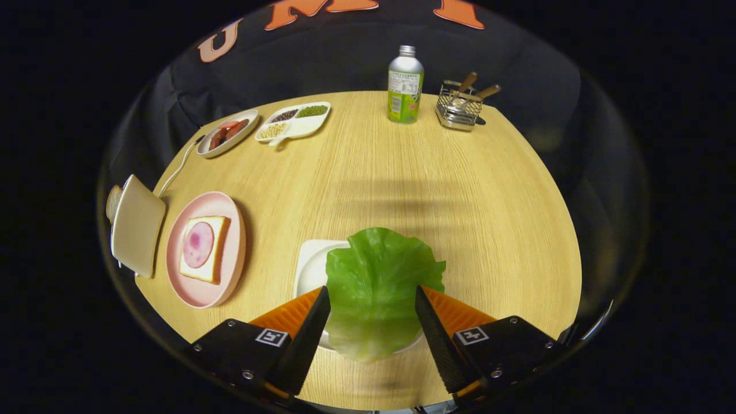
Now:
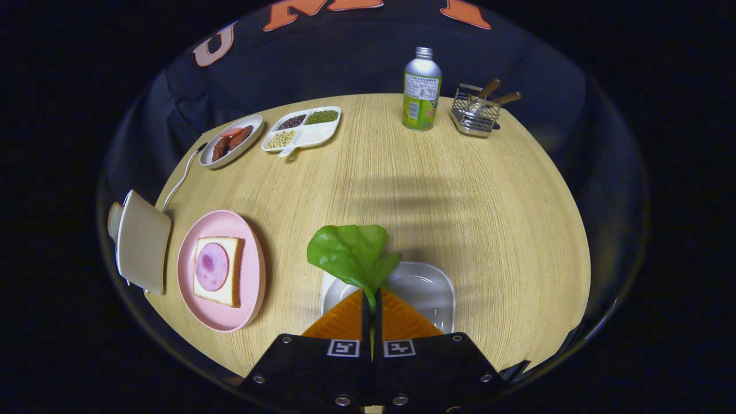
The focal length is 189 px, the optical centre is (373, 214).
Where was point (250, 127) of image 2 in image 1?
[246, 121]
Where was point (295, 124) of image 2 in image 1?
[287, 117]
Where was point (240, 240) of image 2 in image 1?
[226, 219]
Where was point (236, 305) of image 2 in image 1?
[215, 281]
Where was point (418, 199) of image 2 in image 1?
[395, 184]
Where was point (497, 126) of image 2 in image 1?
[481, 121]
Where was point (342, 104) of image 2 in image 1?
[333, 100]
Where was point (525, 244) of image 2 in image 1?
[505, 232]
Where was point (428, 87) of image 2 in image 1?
[409, 82]
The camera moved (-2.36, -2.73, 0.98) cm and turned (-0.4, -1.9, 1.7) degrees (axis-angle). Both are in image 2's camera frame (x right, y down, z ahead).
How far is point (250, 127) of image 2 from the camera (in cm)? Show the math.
Same point in image 1: (246, 121)
Lens distortion: too large to triangulate
Depth: about 38.6 cm
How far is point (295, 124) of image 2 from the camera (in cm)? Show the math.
Same point in image 1: (287, 117)
Lens distortion: too large to triangulate
Depth: about 35.3 cm
